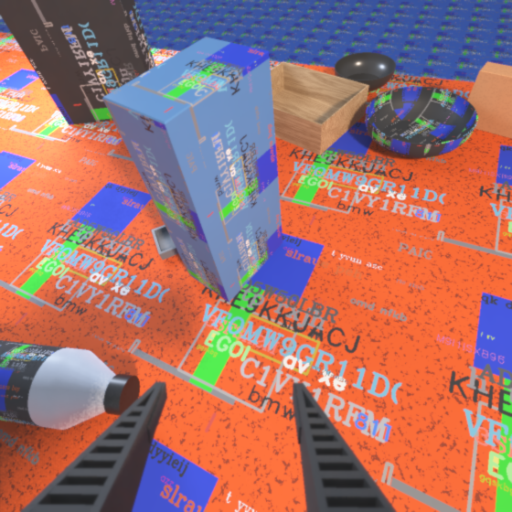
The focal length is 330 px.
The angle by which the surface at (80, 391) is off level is 33 degrees.
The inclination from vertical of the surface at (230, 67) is 90 degrees.
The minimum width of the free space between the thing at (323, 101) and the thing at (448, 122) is 0.018 m.
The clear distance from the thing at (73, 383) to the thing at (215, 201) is 0.104 m.
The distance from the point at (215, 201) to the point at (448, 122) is 0.387 m.
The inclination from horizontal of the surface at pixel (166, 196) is 90 degrees.
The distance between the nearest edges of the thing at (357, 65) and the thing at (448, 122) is 0.052 m.
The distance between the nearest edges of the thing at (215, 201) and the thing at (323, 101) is 0.153 m.
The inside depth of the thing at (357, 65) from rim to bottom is 0.027 m.
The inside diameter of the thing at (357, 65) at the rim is 0.092 m.
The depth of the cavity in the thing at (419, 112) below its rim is 0.036 m.
